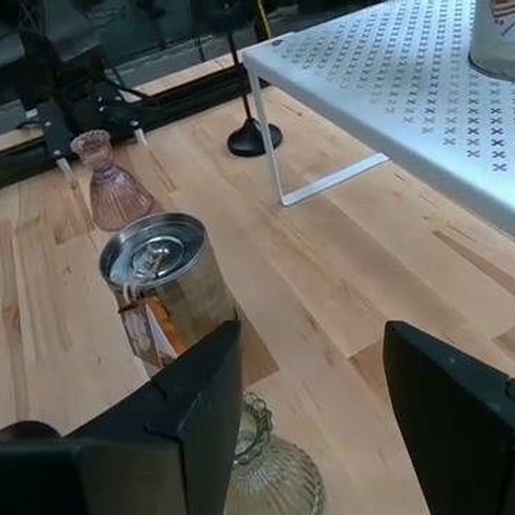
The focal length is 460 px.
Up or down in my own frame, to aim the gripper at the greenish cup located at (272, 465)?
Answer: Down.
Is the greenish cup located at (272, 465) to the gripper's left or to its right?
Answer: left
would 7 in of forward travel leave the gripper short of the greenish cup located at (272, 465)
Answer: No.
